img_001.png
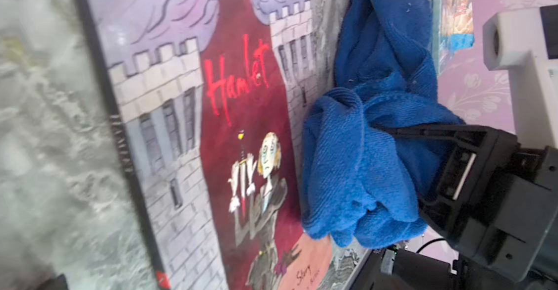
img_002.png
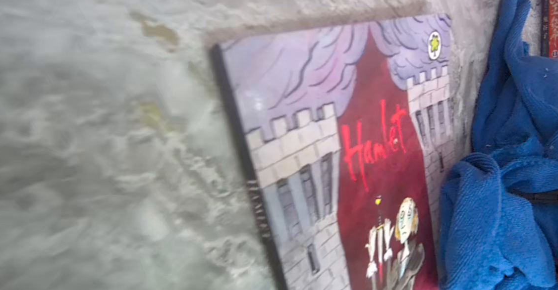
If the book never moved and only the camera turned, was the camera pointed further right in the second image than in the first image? No.
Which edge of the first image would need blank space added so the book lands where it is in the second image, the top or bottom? Top.
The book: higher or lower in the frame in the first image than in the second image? Higher.
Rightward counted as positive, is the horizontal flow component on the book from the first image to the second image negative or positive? Positive.
